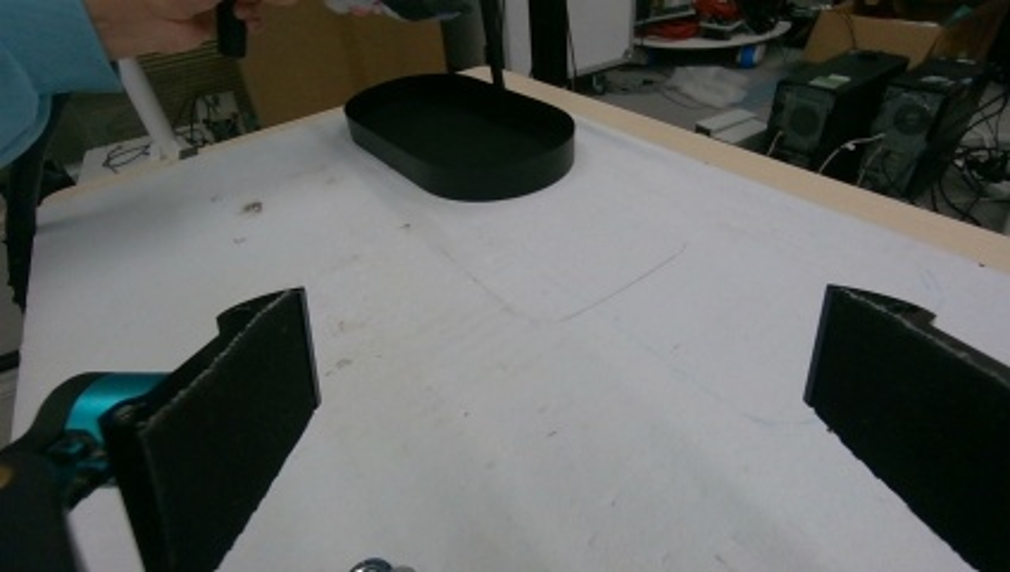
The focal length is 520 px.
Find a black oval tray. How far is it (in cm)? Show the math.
Location: (477, 141)
Edges: (353, 137), (572, 137)
Size in the image = 572 - 353 = 219 px
True size ≈ 22.3 cm
Depth = focal length · true size / size in the image = 520 · 22.3 / 219 = 52.9 cm
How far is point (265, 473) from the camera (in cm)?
7.4
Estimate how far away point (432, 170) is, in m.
0.426
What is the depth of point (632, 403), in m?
0.256
